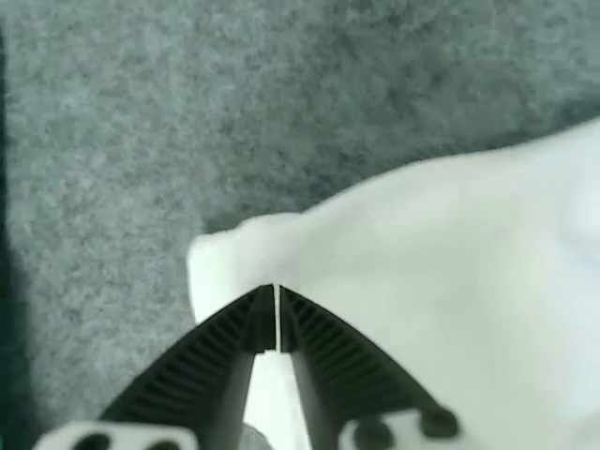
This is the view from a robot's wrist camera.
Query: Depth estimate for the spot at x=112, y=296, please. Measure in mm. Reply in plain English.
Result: Relative to the camera, the spot at x=112, y=296 sits at a depth of 156 mm.
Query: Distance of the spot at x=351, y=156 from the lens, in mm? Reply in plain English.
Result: Relative to the camera, the spot at x=351, y=156 sits at a depth of 146 mm.
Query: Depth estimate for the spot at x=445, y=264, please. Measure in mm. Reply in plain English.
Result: The spot at x=445, y=264 sits 151 mm from the camera.
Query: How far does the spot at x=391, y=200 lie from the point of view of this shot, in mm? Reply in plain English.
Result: The camera's distance to the spot at x=391, y=200 comes out to 148 mm.
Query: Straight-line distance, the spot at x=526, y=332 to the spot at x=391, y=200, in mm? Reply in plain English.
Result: The direct distance between the spot at x=526, y=332 and the spot at x=391, y=200 works out to 69 mm.
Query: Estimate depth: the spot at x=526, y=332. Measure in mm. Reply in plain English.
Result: The distance between the lens and the spot at x=526, y=332 is 154 mm.
